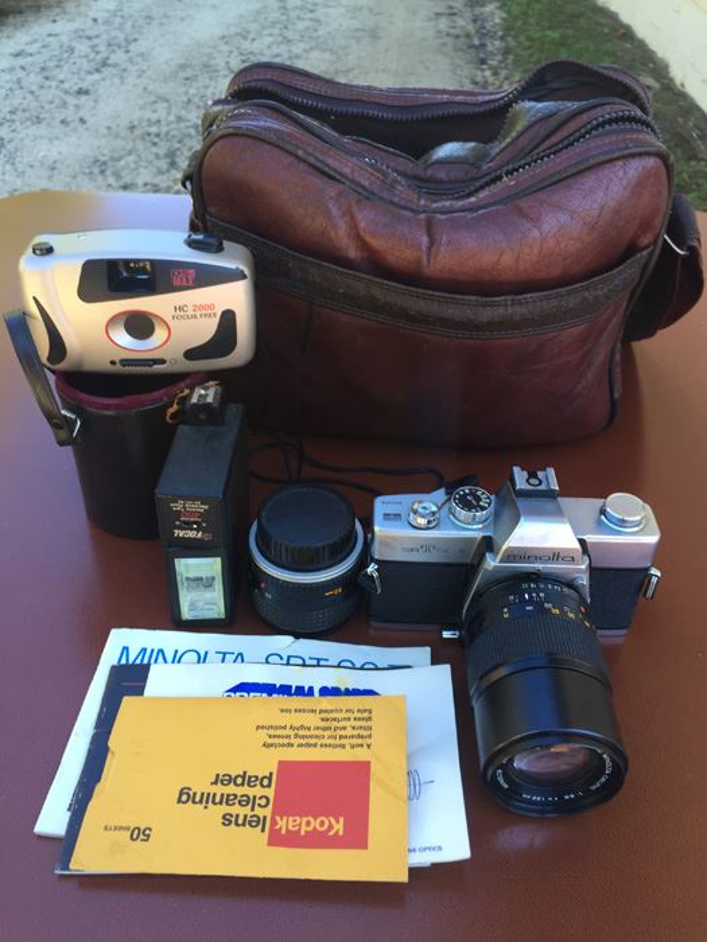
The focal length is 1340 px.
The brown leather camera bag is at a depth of 65 cm.
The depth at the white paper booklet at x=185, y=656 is 63 cm.
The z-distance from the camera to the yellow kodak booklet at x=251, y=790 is 57 cm.
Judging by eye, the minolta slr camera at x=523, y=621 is 58 cm from the camera.
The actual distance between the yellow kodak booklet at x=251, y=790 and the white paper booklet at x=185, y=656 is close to 9 cm.
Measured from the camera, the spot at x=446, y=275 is 66 cm away.
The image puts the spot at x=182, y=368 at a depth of 64 cm.
